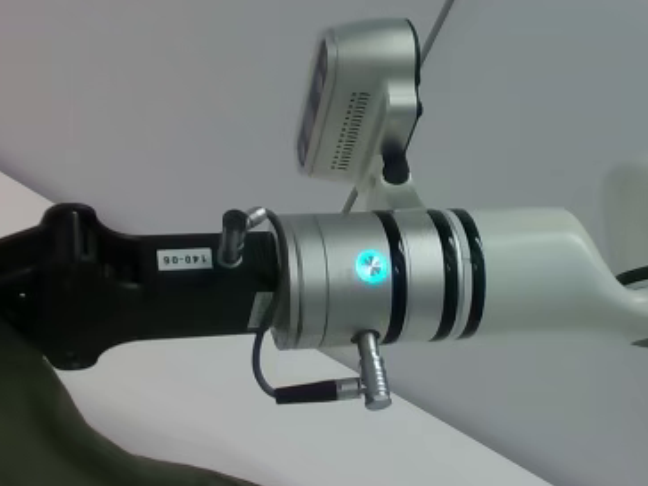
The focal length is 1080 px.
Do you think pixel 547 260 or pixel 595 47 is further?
pixel 595 47

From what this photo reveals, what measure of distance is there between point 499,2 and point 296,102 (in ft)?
0.57

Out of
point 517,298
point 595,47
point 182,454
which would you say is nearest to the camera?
point 517,298

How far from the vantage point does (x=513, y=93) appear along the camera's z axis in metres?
0.80

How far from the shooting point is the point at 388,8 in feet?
2.70

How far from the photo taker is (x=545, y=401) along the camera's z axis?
82.1 cm

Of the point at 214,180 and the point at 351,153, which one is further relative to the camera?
the point at 214,180

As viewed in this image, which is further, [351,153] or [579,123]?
[579,123]

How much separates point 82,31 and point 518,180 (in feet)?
1.22

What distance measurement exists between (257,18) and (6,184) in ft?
0.80

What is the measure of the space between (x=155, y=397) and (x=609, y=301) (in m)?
0.28

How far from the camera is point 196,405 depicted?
651 millimetres

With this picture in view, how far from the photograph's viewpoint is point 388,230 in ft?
1.53

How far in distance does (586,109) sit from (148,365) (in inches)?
14.43

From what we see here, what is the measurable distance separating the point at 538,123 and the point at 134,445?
39.8cm

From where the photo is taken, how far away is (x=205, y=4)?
0.86 meters

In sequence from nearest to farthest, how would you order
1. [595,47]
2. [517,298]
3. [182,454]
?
1. [517,298]
2. [182,454]
3. [595,47]

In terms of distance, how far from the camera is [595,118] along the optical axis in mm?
790

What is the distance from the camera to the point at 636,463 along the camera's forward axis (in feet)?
2.65

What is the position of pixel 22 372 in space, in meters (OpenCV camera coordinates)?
(-0.122, 0.053, 0.448)

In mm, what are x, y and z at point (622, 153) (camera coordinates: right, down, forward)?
(219, -65, 787)

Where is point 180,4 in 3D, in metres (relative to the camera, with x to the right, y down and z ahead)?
(-0.113, -0.189, 0.866)

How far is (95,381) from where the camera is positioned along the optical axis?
24.33 inches
